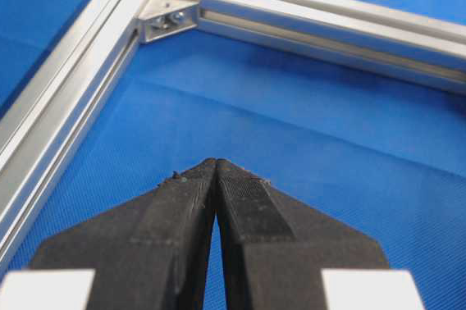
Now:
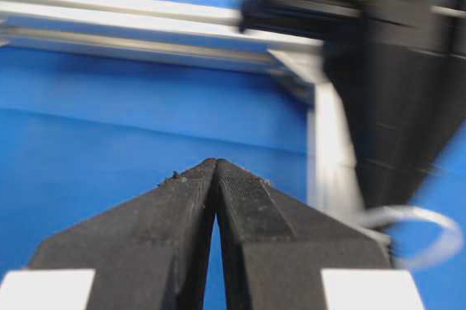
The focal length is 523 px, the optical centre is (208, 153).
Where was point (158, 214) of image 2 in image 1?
on the gripper
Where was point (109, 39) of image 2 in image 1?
[308, 37]
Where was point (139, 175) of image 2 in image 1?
[338, 190]
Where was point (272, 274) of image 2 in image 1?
on the gripper
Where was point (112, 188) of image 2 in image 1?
[311, 200]
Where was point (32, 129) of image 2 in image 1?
[226, 122]
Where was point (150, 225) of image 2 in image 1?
on the gripper
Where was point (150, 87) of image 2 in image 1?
[348, 94]
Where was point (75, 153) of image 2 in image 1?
[270, 155]
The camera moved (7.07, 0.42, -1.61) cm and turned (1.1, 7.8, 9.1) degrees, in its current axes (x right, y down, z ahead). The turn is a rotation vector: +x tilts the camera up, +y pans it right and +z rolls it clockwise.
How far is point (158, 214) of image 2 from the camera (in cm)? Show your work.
In image 1: it moves with the camera, so can't triangulate
Depth ≈ 9.3 cm
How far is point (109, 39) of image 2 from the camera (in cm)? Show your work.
In image 1: (308, 37)
Lens distortion: small
Corrected for the turn = (308, 37) rotated by (-1.1, -7.8, -9.1) degrees = (217, 41)
Shift in x = 217 - 109 = 108 px
Pixels from centre = 217 - 208 = 9 px
Depth = (focal length × move right - pixels from centre × move ahead) / shift = (523 × 7.07 - 9 × (-1.61)) / 108 = (3697.61 - (-14.49)) / 108 = 3712.1 / 108 = 34.4 cm
